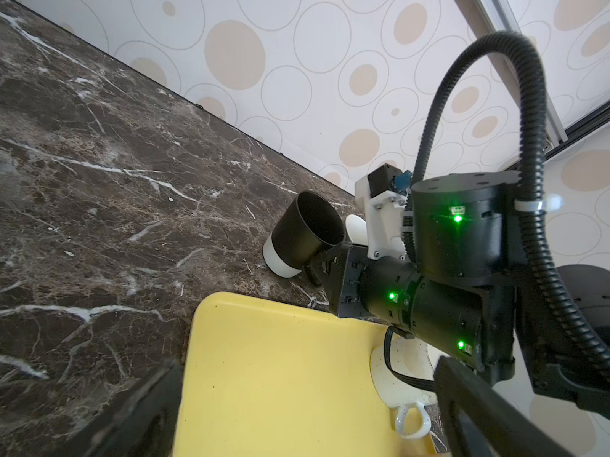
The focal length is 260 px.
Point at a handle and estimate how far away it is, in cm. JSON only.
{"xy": [401, 413], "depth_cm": 36.9}
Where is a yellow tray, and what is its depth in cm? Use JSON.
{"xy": [279, 394], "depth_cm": 29.2}
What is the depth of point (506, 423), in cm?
6.3
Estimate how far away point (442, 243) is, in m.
0.167
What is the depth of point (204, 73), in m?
0.473
